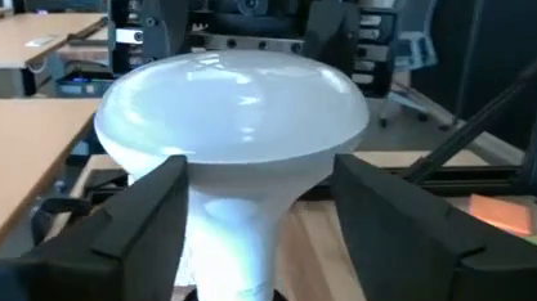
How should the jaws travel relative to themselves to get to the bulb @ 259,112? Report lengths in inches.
left by 0.0 / up by 0.2 / forward by 1.3
